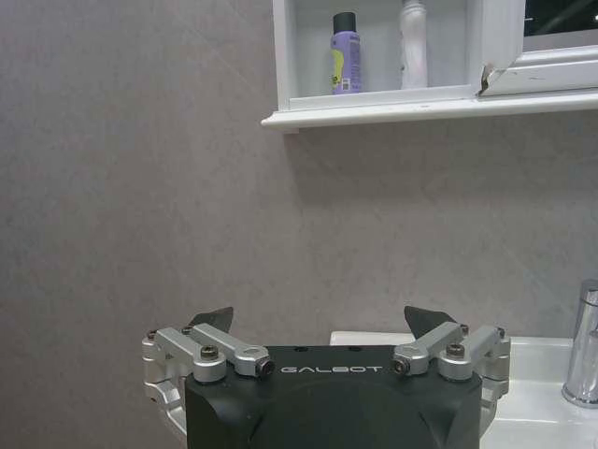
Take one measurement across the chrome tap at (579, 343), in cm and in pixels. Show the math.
Physical span ≈ 16.8 cm
Opposite edges: (579, 298), (579, 405)
Span in pixels = 405 − 298 = 107 px
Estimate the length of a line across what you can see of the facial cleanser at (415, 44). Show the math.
Physical span ≈ 3.6 cm
Opposite edges: (400, 45), (426, 44)
Span in pixels = √((426 − 400)² + (45 − 44)²) = 26 px
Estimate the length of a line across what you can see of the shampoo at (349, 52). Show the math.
Physical span ≈ 4.2 cm
Opposite edges: (332, 53), (360, 52)
Span in pixels = √((360 − 332)² + (53 − 52)²) = 28 px
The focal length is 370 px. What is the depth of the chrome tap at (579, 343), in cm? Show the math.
Depth = focal length × physical span / span in pixels = 370 × 16.8 / 107 = 58.1 cm
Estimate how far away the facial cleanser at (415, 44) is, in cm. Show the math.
Depth = focal length × physical span / span in pixels = 370 × 3.6 / 26 = 51.2 cm
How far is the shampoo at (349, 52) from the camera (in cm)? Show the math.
Depth = focal length × physical span / span in pixels = 370 × 4.2 / 28 = 55.5 cm
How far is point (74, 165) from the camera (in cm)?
74.5
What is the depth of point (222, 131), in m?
0.674
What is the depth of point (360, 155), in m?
0.633
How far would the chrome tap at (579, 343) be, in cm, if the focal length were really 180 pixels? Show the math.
Depth = focal length × physical span / span in pixels = 180 × 16.8 / 107 = 28.3 cm
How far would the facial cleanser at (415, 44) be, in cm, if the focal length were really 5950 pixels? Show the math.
Depth = focal length × physical span / span in pixels = 5950 × 3.6 / 26 = 823.8 cm
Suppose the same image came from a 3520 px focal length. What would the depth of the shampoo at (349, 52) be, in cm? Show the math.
Depth = focal length × physical span / span in pixels = 3520 × 4.2 / 28 = 528.0 cm
